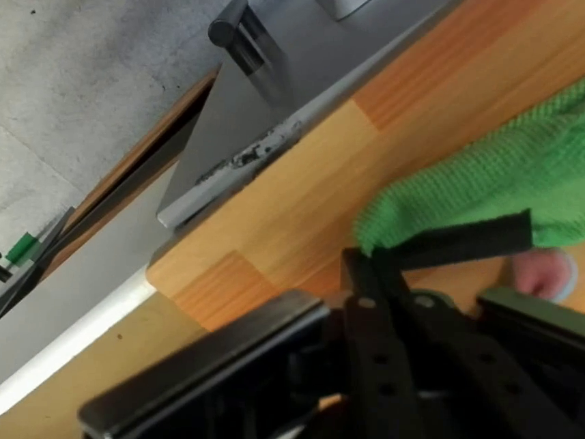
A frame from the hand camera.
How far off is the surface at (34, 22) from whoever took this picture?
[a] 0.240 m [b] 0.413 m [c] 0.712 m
[c] 0.712 m
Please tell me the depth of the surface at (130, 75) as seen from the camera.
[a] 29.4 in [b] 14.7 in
[a] 29.4 in
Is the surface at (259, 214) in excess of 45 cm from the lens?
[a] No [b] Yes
[a] No
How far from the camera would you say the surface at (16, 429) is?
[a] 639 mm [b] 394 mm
[b] 394 mm
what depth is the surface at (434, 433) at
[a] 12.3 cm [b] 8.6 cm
[b] 8.6 cm
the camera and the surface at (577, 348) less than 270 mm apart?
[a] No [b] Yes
[b] Yes
